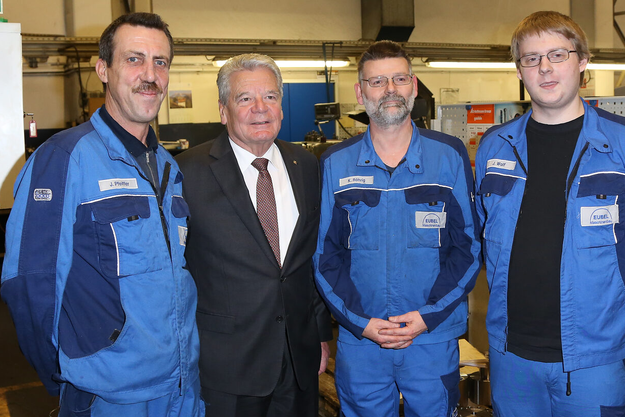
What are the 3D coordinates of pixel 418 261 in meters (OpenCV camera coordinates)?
(0.37, 0.18, 2.08)

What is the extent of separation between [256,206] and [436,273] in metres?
0.67

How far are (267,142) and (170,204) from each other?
416mm

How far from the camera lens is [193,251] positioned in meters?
2.05

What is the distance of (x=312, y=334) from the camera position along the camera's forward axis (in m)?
2.17

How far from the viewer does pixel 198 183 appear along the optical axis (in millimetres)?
2059

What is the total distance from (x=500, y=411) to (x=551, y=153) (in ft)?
2.73

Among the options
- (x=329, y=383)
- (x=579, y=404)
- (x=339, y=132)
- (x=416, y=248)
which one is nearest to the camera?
(x=579, y=404)

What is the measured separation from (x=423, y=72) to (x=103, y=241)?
10.2 metres

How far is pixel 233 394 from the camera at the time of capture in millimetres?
2005

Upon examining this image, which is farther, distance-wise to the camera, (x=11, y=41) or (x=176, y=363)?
(x=11, y=41)

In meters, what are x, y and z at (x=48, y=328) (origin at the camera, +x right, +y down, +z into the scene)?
(-0.70, 0.32, 1.65)

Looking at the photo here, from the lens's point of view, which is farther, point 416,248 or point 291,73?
point 291,73

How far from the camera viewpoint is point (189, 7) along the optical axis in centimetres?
962

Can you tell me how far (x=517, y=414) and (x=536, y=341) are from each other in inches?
10.1

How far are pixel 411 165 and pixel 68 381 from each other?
1.24 m

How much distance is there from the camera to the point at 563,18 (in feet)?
6.04

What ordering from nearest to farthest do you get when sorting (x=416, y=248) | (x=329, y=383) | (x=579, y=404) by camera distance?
(x=579, y=404) → (x=416, y=248) → (x=329, y=383)

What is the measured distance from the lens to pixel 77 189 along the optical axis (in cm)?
169

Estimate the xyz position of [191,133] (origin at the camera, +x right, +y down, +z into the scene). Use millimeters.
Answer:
(-1774, -1101, 9121)

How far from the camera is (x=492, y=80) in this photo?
473 inches

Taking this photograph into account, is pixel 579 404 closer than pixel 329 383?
Yes

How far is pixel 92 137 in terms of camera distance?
1767 millimetres
